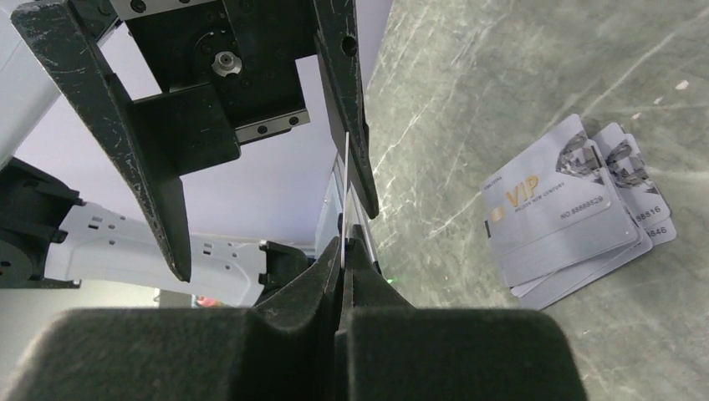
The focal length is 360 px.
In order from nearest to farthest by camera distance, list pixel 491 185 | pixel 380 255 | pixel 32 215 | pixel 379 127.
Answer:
pixel 491 185 < pixel 32 215 < pixel 380 255 < pixel 379 127

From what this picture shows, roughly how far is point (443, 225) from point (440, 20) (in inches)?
8.04

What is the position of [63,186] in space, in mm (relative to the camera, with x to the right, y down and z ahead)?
(-290, -12, 350)

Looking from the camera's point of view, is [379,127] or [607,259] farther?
[379,127]

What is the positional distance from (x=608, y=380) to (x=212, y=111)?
24.2 centimetres

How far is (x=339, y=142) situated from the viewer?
0.193 metres

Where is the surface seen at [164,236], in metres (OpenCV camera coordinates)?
(-0.084, 0.016, 0.154)

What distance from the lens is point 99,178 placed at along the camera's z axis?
62.8 cm

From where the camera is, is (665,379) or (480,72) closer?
(665,379)

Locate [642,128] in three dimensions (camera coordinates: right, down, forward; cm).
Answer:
(13.2, -3.3, 16.8)

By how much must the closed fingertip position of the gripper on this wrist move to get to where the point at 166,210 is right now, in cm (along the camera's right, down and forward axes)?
(-8.1, -1.4, 1.2)

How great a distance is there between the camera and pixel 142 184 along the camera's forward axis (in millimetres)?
154

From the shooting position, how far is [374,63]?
0.563 metres

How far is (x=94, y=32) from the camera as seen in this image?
6.14 inches

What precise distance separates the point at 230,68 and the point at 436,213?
220 mm

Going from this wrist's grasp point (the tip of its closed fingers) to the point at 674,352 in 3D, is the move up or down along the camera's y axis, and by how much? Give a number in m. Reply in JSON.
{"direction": "down", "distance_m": 0.045}

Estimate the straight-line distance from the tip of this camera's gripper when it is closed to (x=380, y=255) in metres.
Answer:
0.322

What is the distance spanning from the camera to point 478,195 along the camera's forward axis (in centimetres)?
28.2

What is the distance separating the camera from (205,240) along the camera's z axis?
393mm

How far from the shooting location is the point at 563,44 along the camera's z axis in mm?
214

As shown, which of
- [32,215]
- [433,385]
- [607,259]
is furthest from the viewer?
[32,215]

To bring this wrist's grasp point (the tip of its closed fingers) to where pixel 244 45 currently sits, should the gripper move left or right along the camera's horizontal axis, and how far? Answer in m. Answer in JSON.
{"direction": "left", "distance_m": 0.052}

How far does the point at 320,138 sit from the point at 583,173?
0.529 meters

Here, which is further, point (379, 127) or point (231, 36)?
point (379, 127)

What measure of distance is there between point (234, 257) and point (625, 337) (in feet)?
1.159

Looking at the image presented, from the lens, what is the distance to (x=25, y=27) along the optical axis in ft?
0.447

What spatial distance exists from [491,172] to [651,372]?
0.494 ft
